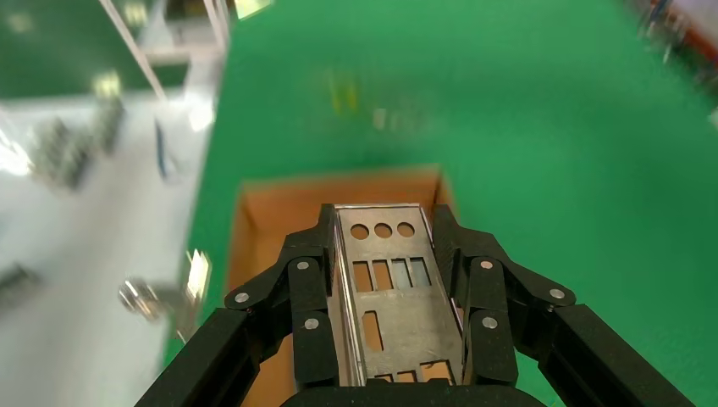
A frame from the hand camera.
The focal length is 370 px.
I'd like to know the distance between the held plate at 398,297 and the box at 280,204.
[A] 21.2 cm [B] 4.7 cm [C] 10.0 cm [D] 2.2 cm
[A] 21.2 cm
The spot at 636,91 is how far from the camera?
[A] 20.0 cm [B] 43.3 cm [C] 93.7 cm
[B] 43.3 cm
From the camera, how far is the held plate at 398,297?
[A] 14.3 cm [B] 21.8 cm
[A] 14.3 cm
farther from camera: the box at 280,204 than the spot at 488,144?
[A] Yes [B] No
[B] No
